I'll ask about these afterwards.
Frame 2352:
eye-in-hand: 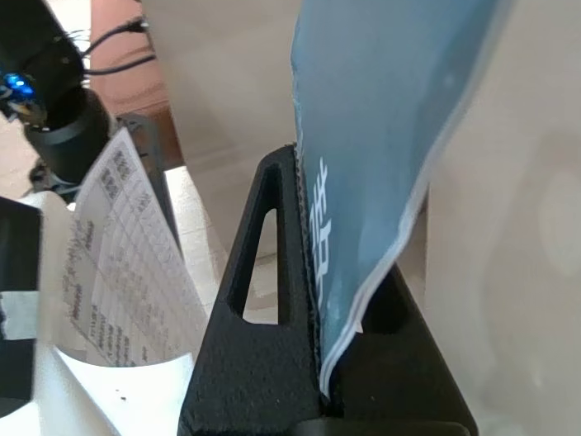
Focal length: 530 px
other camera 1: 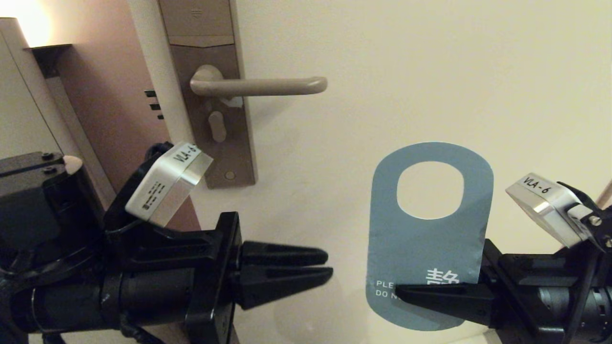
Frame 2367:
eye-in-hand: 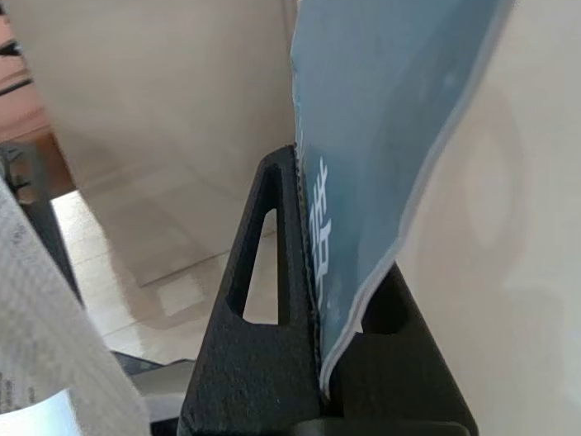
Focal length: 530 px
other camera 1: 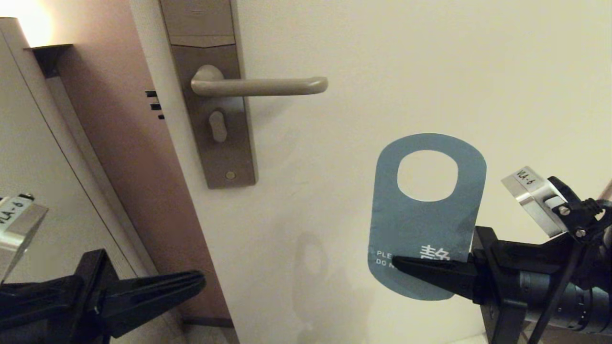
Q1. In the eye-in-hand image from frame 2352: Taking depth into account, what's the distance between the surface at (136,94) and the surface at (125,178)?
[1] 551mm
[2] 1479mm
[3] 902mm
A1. [1]

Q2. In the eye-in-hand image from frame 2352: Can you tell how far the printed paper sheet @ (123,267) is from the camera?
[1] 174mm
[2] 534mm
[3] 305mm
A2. [3]

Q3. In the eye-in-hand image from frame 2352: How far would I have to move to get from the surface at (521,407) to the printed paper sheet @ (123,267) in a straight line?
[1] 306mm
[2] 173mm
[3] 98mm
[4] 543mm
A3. [4]

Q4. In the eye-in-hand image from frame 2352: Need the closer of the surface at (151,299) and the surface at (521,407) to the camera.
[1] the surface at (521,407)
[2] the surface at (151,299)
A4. [2]

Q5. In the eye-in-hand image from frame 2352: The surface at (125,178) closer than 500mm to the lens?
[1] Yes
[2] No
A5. [1]

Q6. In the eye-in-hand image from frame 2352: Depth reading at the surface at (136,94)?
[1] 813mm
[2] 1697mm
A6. [1]

